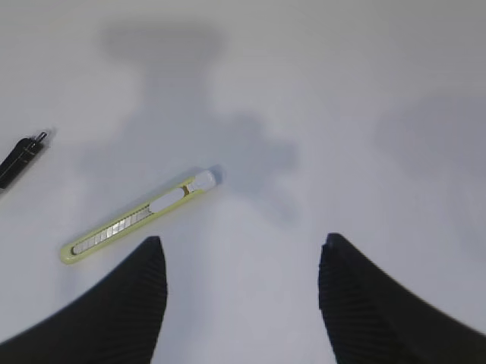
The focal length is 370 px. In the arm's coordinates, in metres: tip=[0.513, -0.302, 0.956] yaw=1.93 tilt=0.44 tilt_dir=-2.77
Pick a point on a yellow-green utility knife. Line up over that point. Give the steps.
Yellow-green utility knife: pixel (200, 183)
Where the gripper would land: (237, 203)
Gap right in the image ≈ -0.028 m
Gap up in the image ≈ 0.015 m
Image right, in the arm's axes = (cos(yaw), sin(yaw)) = (cos(1.93), sin(1.93)) = (-0.352, 0.936)
Image up, in the arm's axes = (-sin(yaw), cos(yaw)) = (-0.936, -0.352)
Move = gap right × image right + gap up × image up = -0.028 × (-0.352, 0.936) + 0.015 × (-0.936, -0.352) = (-0.004, -0.031) m
Goal = tip + move = (0.513, -0.302) + (-0.004, -0.031) = (0.509, -0.333) m
Length of the move = √((-0.004)² + (-0.031)²) = 0.031 m
Already lined up (within 0.02 m)? 0.031 ≥ 0.02, so no
